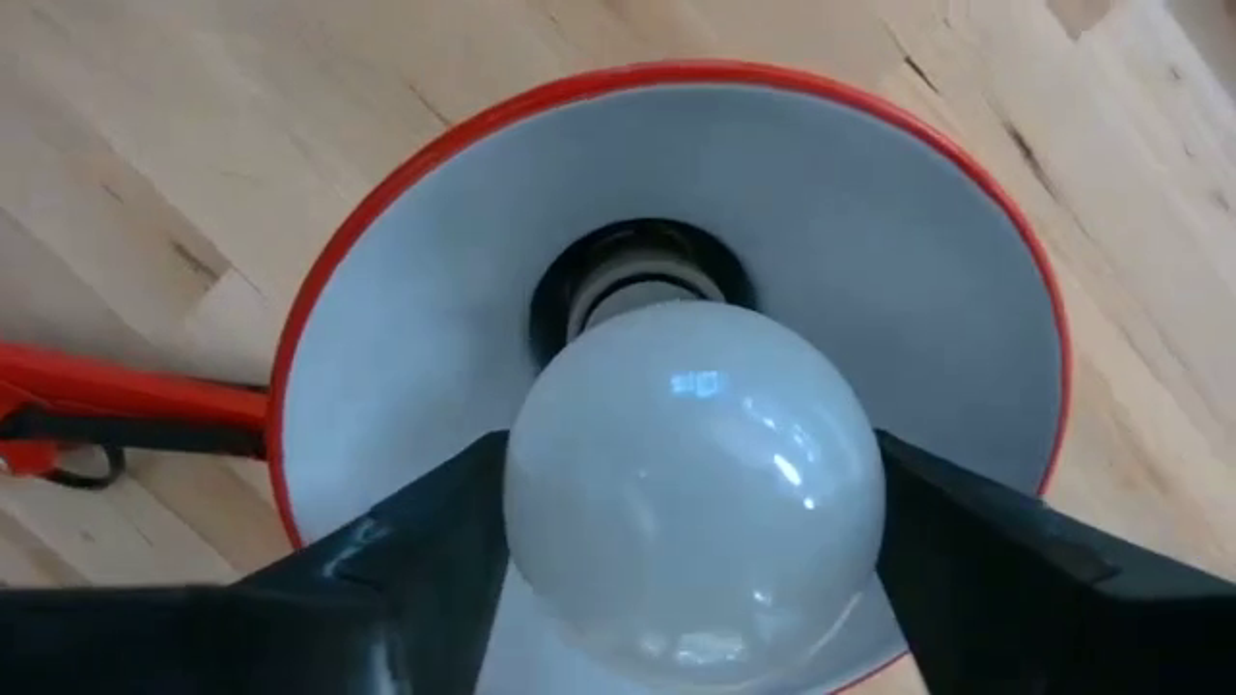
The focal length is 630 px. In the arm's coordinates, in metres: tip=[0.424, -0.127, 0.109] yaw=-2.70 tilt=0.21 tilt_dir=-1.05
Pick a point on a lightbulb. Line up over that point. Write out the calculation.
Lightbulb: at (690, 491)
Going straight down, the gripper lands at: (688, 455)
Offset right in the picture ~ -0.002 m
Offset up in the picture ~ 0.004 m
Picture right, in the arm's axes = (cos(yaw), sin(yaw)) = (cos(-2.70), sin(-2.70)) = (-0.904, -0.427)
Picture up, in the arm's axes = (-sin(yaw), cos(yaw)) = (0.427, -0.904)
Move = offset right * picture right + offset up * picture up = -0.002 * (-0.904, -0.427) + 0.004 * (0.427, -0.904) = (0.004, -0.003) m
Goal = tip + move = (0.424, -0.127) + (0.004, -0.003) = (0.428, -0.130) m
Length of the move = sqrt(0.004**2 + (-0.003)**2) = 0.005 m
Lined up before moving (within 0.02 m)? 0.005 < 0.02, so yes
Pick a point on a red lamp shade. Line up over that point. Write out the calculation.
Red lamp shade: at (966, 290)
Going straight down, the gripper lands at: (688, 455)
Offset right in the picture ~ 0.047 m
Offset up in the picture ~ 0.030 m
Picture right, in the arm's axes = (cos(yaw), sin(yaw)) = (cos(-2.70), sin(-2.70)) = (-0.904, -0.427)
Picture up, in the arm's axes = (-sin(yaw), cos(yaw)) = (0.427, -0.904)
Move = offset right * picture right + offset up * picture up = 0.047 * (-0.904, -0.427) + 0.030 * (0.427, -0.904) = (-0.030, -0.047) m
Goal = tip + move = (0.424, -0.127) + (-0.030, -0.047) = (0.394, -0.174) m
Length of the move = sqrt((-0.030)**2 + (-0.047)**2) = 0.056 m
Lined up before moving (within 0.02 m)? 0.056 >= 0.02, so no
